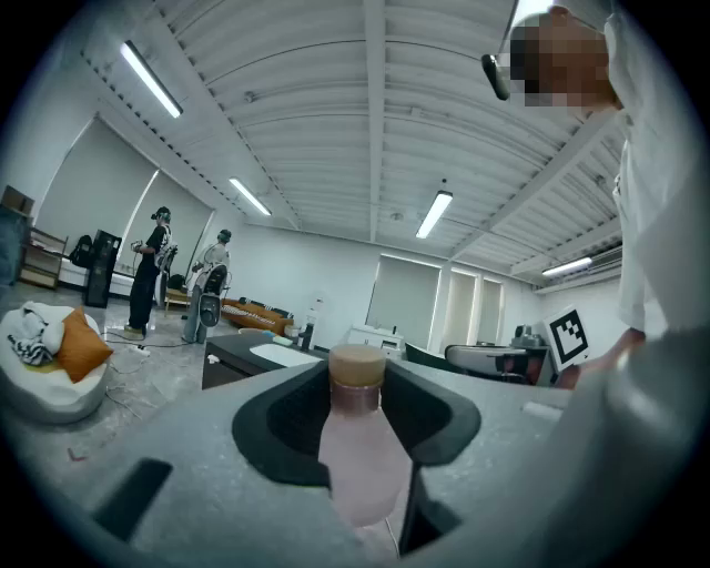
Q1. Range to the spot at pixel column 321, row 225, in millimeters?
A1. 4035 mm.

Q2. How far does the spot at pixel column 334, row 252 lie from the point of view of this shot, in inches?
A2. 161.7 in.

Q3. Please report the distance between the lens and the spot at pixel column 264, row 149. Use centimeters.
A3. 187.7 cm.

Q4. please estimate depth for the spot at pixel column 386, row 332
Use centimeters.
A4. 343.3 cm.

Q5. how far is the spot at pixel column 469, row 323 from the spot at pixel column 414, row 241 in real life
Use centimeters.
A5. 248.9 cm.

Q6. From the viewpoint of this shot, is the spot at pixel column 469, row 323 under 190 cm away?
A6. No.

